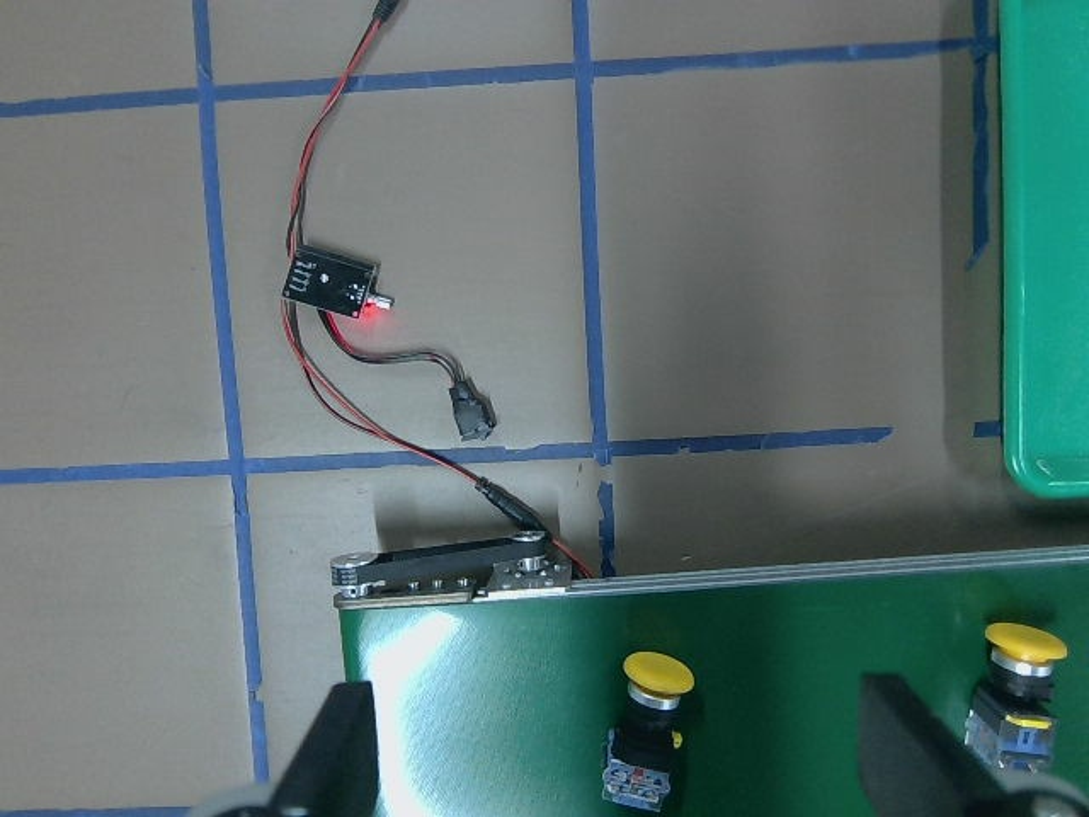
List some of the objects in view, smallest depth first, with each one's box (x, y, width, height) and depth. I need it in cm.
1. yellow and black bottle: [965, 623, 102, 150]; 41.8 cm
2. yellow and black bottle: [602, 652, 92, 160]; 43.5 cm
3. green board: [340, 550, 749, 267]; 45.1 cm
4. green plastic tray: [1001, 0, 88, 499]; 48.0 cm

